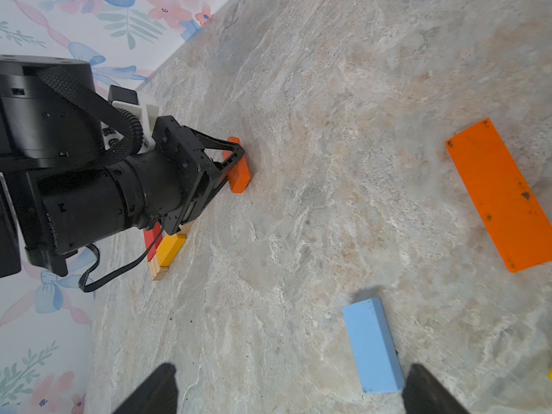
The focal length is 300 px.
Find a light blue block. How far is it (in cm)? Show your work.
Location: (379, 370)
Opposite edges: (353, 353), (392, 342)
Span in pixels = √((392 - 353)² + (353 - 342)²) = 41 px
Real span ≈ 3.1 cm
Distance from the camera = focal length · real span / span in pixels = 300 · 3.1 / 41 = 22.7 cm
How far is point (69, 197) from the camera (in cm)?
21.0
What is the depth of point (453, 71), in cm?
22.9
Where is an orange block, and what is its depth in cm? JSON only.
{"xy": [516, 221], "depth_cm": 18.0}
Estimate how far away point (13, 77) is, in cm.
17.4
